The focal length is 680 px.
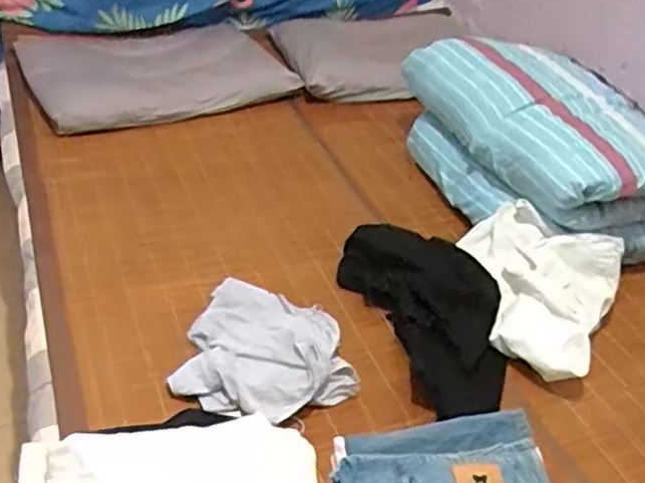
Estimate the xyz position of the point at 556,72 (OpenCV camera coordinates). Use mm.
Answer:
(547, -397, 1615)

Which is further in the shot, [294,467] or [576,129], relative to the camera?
[576,129]

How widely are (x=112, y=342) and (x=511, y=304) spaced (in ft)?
2.413

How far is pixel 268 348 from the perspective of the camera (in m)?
1.141

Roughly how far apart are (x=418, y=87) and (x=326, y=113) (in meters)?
0.268

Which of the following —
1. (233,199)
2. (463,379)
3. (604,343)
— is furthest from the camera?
(233,199)

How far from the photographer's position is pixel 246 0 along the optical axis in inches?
84.19

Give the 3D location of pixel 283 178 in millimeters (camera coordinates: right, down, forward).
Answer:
(-100, -160, 1722)

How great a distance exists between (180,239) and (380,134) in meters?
0.677

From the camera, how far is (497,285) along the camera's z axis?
4.360 feet

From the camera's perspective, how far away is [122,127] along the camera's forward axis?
1.725m

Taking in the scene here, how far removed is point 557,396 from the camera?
4.038 ft

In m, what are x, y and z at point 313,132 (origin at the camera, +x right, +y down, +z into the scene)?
(-0.026, -0.305, 1.905)

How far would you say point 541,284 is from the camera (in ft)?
4.504

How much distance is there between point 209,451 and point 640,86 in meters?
1.583

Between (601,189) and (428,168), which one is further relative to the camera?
(428,168)

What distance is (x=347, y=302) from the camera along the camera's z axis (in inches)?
53.20

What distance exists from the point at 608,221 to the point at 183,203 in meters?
0.925

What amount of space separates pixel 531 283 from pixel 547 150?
11.08 inches

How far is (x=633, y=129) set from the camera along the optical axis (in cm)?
145.9

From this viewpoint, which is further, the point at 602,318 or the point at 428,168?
the point at 428,168

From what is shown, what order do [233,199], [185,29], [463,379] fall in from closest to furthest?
[463,379] → [233,199] → [185,29]

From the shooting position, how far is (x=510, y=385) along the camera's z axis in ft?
3.988
